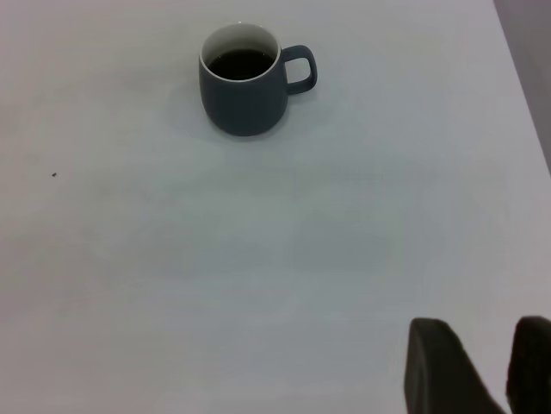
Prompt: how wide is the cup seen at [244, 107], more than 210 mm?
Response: No.

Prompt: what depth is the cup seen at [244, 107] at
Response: Approx. 53.5 cm.

